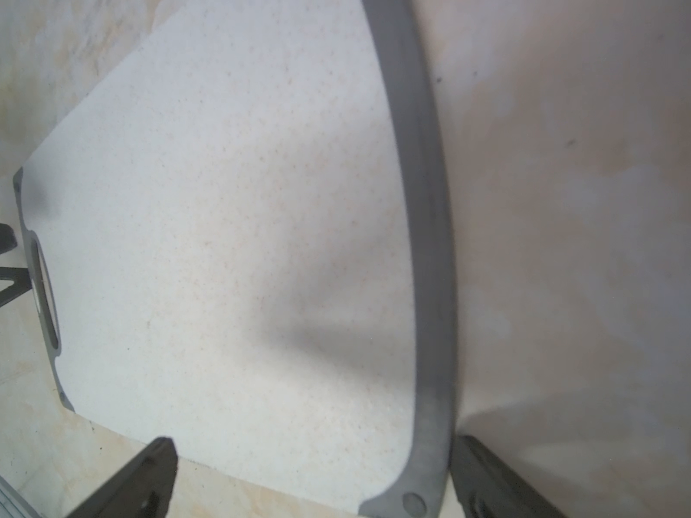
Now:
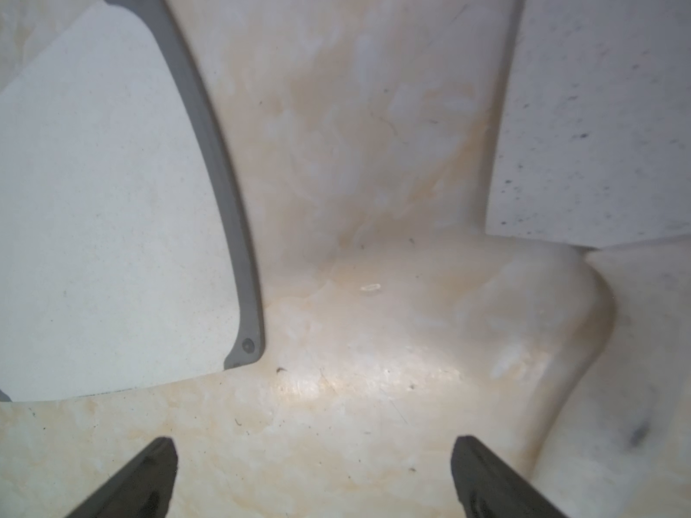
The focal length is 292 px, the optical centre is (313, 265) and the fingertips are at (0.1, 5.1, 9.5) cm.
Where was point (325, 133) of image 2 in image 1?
out of view
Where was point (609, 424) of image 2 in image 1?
out of view
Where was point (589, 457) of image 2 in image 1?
out of view
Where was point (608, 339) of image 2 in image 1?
out of view
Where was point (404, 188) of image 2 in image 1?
out of view
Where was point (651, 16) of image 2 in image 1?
out of view
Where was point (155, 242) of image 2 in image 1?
[284, 301]
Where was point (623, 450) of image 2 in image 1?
out of view
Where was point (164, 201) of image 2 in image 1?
[313, 253]
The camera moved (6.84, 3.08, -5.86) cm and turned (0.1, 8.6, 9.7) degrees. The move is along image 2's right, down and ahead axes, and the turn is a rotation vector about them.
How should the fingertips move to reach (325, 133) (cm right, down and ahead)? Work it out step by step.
Same point in image 1: out of view, so can't triangulate
Estimated depth ≈ 12.9 cm
Right of the camera ≈ 0.5 cm
Down from the camera ≈ -5.5 cm
From the fingertips = (right, down, depth) − fingertips = (0.5, -5.5, 12.9) − (0.1, 5.1, 9.5) = (0.4, -10.6, 3.4) cm
If I closed now, would that point be between the fingertips? no
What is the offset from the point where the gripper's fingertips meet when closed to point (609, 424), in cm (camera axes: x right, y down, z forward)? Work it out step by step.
Same point in image 1: out of view, so can't triangulate
Estimated depth ≈ 10.5 cm
Right of the camera ≈ 10.7 cm
Down from the camera ≈ 5.3 cm
From the fingertips = (right, down, depth) − fingertips = (10.7, 5.3, 10.5) − (0.1, 5.1, 9.5) = (10.6, 0.2, 1.0) cm
If I closed now, would that point be between the fingertips? no
